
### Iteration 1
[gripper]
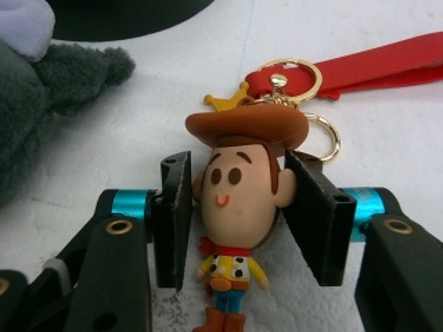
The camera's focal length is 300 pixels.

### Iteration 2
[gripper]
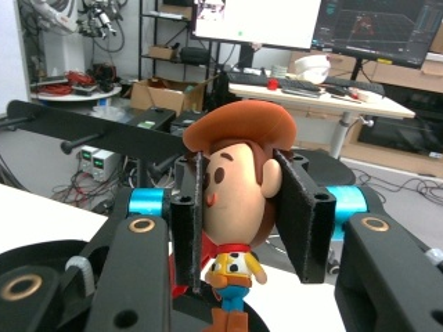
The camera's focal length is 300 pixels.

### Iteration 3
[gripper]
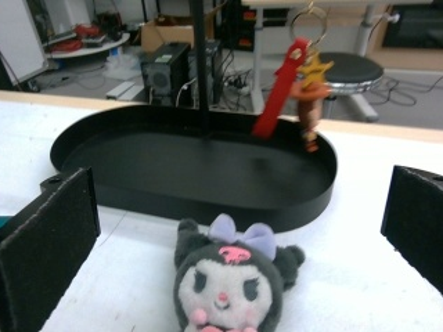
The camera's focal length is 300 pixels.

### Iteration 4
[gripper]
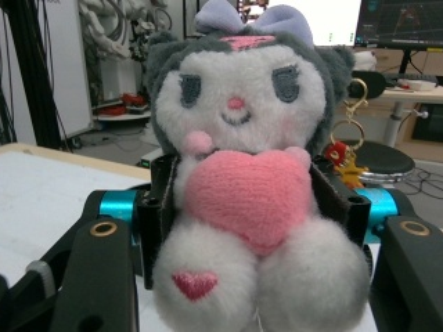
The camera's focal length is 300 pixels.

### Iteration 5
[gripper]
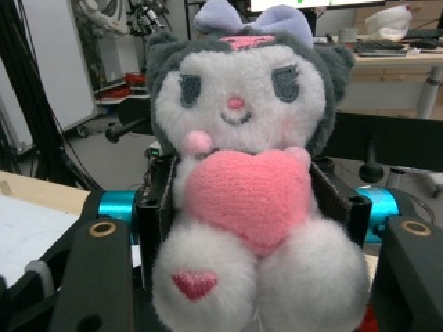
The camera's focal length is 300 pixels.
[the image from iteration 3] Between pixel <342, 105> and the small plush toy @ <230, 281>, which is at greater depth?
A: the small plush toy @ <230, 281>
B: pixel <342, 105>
B
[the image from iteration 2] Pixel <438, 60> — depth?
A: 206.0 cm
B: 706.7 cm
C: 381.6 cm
A
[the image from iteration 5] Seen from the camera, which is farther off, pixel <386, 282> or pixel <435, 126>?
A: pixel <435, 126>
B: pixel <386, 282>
A
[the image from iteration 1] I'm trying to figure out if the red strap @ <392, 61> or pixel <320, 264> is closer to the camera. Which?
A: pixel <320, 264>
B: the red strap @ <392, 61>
A
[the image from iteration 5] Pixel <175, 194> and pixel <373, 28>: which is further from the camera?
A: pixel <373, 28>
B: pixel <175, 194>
A
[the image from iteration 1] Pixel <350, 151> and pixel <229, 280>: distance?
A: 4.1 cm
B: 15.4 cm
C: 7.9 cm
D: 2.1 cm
C
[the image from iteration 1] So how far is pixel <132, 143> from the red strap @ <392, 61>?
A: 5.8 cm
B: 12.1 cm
B
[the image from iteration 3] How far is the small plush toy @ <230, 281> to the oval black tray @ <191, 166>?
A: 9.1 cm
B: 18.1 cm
B
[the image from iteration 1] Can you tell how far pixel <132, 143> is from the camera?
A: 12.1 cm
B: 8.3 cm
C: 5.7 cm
A
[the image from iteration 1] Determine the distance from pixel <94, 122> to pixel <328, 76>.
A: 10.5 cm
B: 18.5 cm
A
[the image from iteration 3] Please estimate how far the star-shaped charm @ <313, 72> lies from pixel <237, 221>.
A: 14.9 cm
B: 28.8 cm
A
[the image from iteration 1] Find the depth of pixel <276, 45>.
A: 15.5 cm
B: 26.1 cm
A
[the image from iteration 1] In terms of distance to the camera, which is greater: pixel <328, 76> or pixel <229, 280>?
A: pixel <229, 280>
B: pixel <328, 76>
B
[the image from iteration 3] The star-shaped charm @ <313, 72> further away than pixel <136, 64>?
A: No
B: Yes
A
